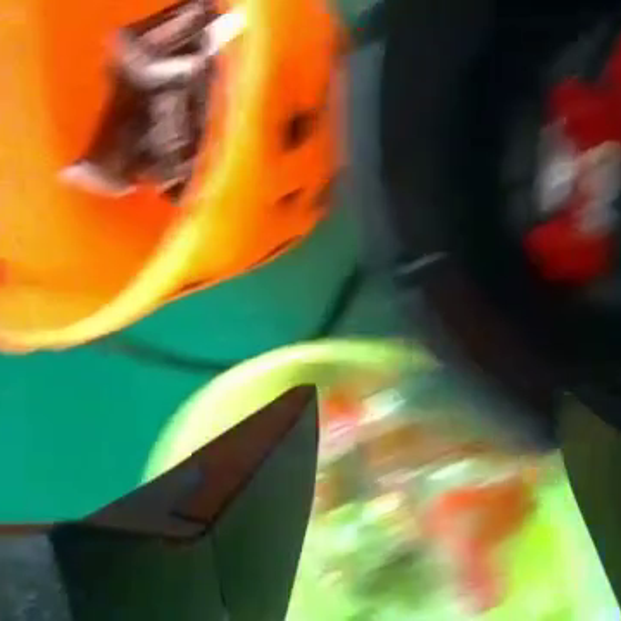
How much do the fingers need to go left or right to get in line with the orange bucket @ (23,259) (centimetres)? Best guess: 15.6cm left.
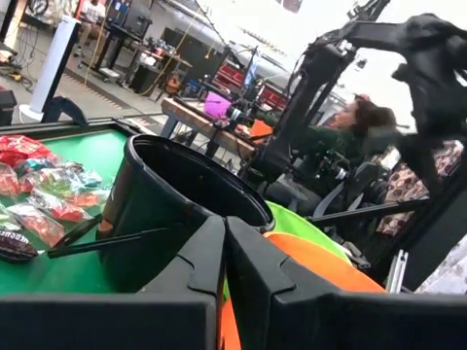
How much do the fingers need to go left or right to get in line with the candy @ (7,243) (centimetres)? Best guess: 18.5cm left.
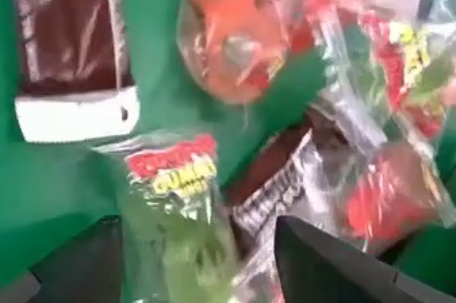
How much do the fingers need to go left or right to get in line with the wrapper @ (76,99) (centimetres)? Best guess: 3.2cm left.
